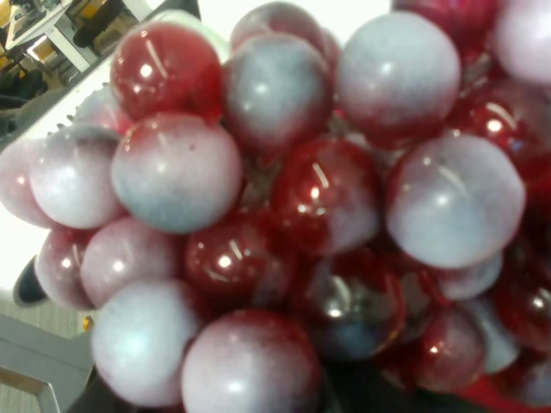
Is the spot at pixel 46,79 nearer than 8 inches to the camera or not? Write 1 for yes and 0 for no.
0
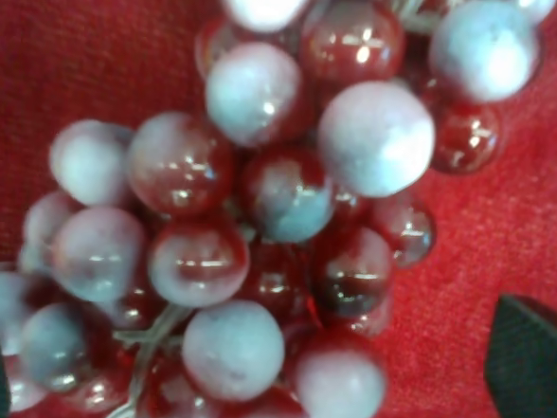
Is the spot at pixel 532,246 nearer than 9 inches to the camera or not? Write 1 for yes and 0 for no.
1
